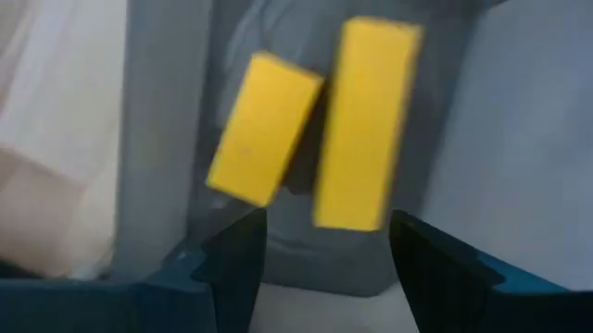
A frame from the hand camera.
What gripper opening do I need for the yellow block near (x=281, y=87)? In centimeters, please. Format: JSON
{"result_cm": 3.1}
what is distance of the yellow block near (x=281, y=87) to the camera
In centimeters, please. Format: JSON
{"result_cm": 13.0}
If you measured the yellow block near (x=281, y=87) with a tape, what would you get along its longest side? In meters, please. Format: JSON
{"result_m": 0.064}
